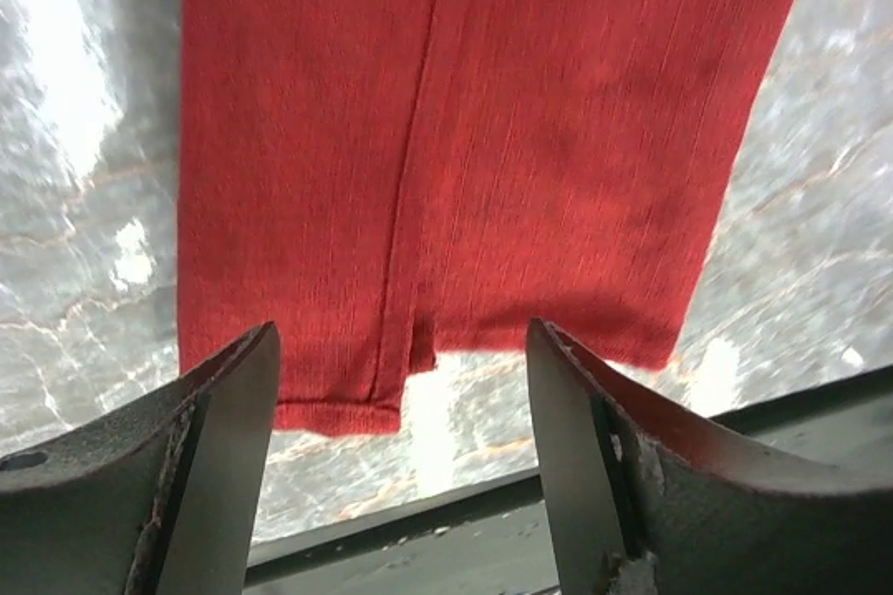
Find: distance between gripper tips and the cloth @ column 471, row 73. 7.9 centimetres
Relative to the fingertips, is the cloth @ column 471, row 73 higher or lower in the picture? higher
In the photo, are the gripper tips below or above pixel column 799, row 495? above
